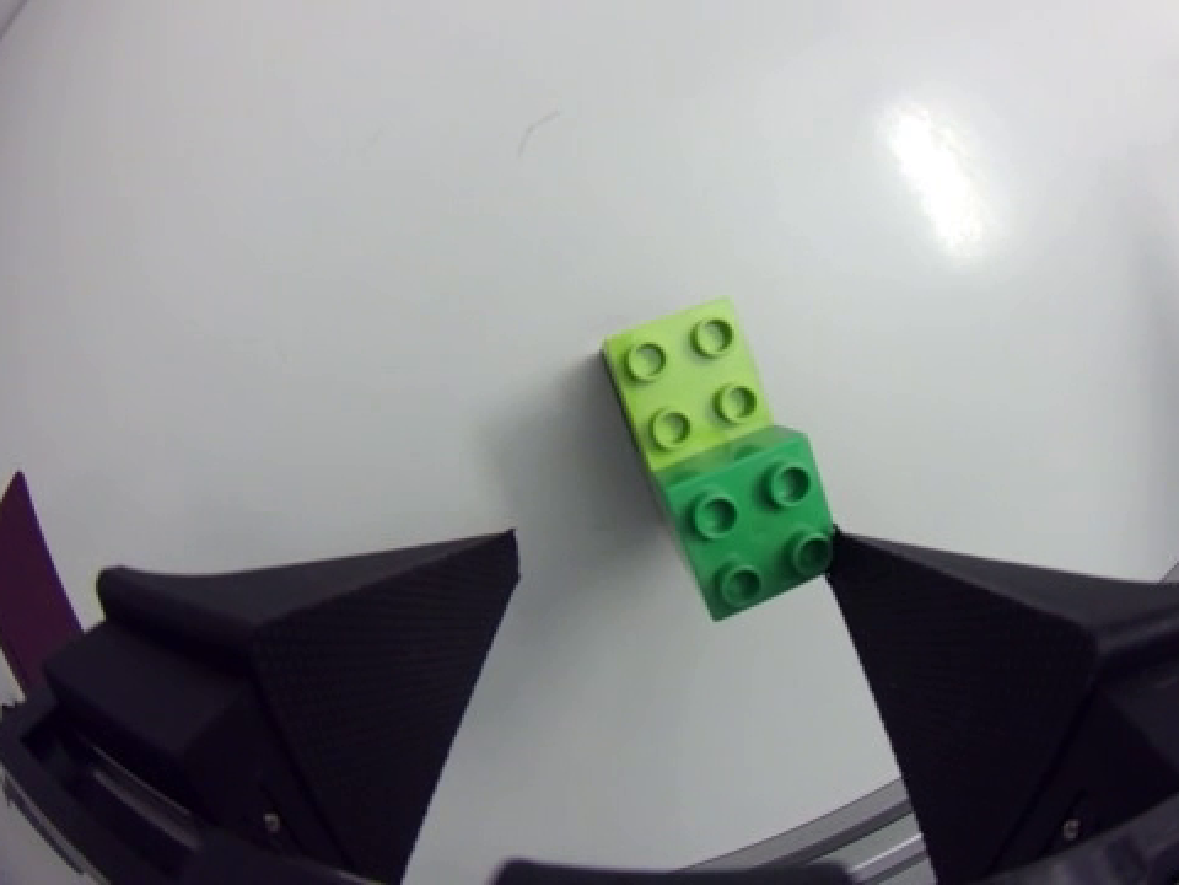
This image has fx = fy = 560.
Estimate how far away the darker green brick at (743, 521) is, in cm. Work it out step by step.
Real span ≈ 3.0 cm
Opposite edges: (684, 547), (821, 488)
Span in pixels = √((821 - 684)² + (547 - 488)²) = 149 px
Depth = focal length · real span / span in pixels = 560 · 3.0 / 149 = 11.3 cm
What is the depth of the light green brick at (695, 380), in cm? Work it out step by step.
Real span ≈ 3.1 cm
Opposite edges: (623, 406), (753, 360)
Span in pixels = √((753 - 623)² + (406 - 360)²) = 138 px
Depth = focal length · real span / span in pixels = 560 · 3.1 / 138 = 12.6 cm
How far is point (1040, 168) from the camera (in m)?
0.19
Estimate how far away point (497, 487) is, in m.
0.18
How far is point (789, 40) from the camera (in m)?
0.18
